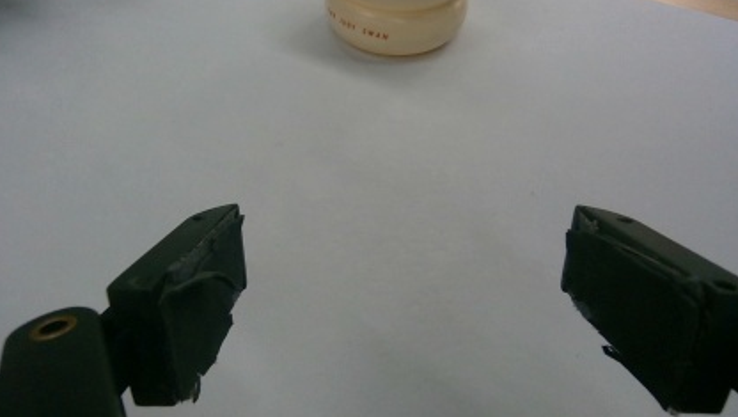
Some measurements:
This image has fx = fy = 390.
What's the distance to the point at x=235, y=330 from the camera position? 0.163 metres
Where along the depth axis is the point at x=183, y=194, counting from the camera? 0.202 metres
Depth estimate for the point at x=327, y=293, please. 0.173 metres
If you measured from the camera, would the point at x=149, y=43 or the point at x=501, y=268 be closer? The point at x=501, y=268
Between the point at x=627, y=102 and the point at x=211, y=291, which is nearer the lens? The point at x=211, y=291
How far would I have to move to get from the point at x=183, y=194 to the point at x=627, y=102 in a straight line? 0.275 metres
